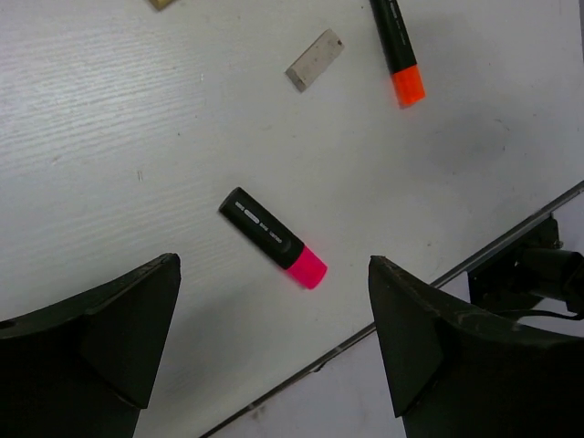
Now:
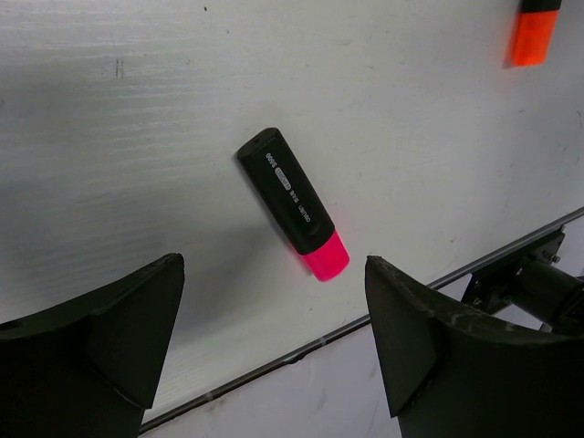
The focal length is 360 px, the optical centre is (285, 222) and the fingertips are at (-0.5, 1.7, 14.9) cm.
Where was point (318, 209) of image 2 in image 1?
[284, 231]
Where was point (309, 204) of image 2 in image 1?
[277, 229]
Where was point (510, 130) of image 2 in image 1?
[435, 147]
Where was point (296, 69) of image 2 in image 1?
[242, 150]
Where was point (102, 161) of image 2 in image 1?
[138, 229]
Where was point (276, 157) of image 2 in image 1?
[242, 203]
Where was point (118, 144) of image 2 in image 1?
[146, 217]
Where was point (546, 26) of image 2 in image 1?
[413, 75]
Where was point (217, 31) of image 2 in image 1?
[188, 143]
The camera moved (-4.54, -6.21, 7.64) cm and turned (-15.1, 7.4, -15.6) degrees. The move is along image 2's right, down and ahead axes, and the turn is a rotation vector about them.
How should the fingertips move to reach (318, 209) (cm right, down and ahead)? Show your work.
Same point in image 1: (284, 231)
Lens distortion: small
Without the rotation = (284, 231) rotated by (15.1, -7.4, 15.6) degrees = (248, 128)
Parallax in y = 128 - 209 = -81 px
Pixels from centre = 128 - 222 = -94 px
Depth = (focal length * move down - pixels from centre * move ahead) / parallax = (360 * (-6.21) - (-94) * 7.64) / (-81) = (-2235.6 - (-718.16)) / (-81) = -1517.44 / (-81) = 18.7 cm
Right of the camera = (x - centre x) * depth / focal length = (318 - 285) * 18.7 / 360 = 1.7 cm
Down from the camera = (y - centre y) * depth / focal length = (209 - 222) * 18.7 / 360 = -0.7 cm
From the fingertips = (right, down, depth) - fingertips = (1.7, -0.7, 18.7) - (-0.5, 1.7, 14.9) = (2.2, -2.4, 3.8) cm
Between the fingers? no
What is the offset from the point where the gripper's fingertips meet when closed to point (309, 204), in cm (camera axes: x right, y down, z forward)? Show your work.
Same point in image 1: (277, 229)
Lens distortion: small
Without the rotation = (277, 229) rotated by (15.1, -7.4, 15.6) degrees = (241, 124)
Parallax in y = 124 - 204 = -80 px
Pixels from centre = 124 - 222 = -98 px
Depth = (focal length * move down - pixels from centre * move ahead) / parallax = (360 * (-6.21) - (-98) * 7.64) / (-80) = (-2235.6 - (-748.72)) / (-80) = -1486.88 / (-80) = 18.6 cm
Right of the camera = (x - centre x) * depth / focal length = (309 - 285) * 18.6 / 360 = 1.2 cm
Down from the camera = (y - centre y) * depth / focal length = (204 - 222) * 18.6 / 360 = -0.9 cm
From the fingertips = (right, down, depth) - fingertips = (1.2, -0.9, 18.6) - (-0.5, 1.7, 14.9) = (1.7, -2.6, 3.7) cm
Between the fingers? no
